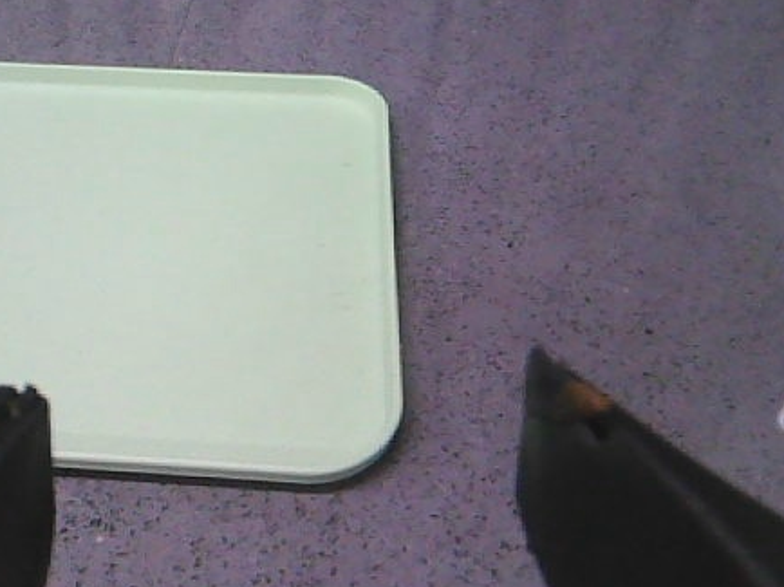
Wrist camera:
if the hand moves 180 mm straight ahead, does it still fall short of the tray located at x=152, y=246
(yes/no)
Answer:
Yes
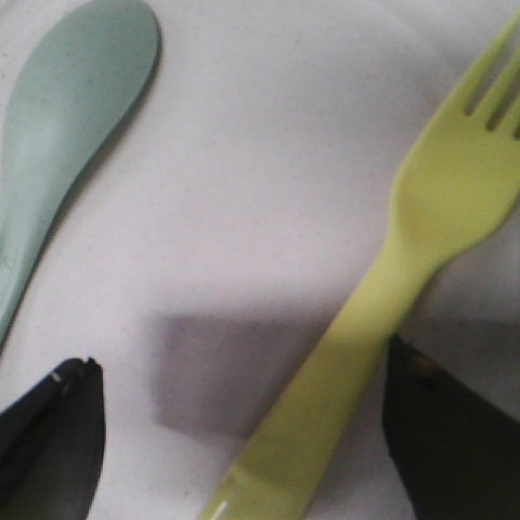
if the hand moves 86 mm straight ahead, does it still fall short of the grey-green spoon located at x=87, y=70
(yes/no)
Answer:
No
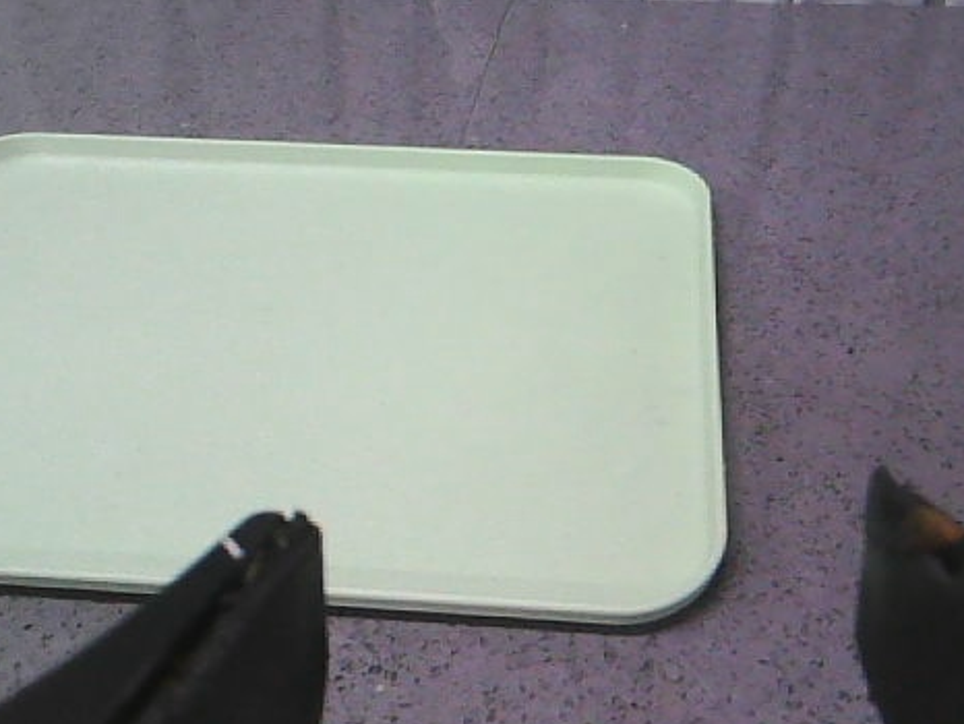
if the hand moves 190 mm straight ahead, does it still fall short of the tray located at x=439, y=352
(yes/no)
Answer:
Yes
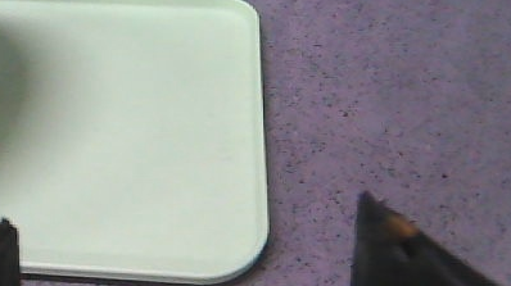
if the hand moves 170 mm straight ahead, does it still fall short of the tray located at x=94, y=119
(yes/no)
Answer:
Yes
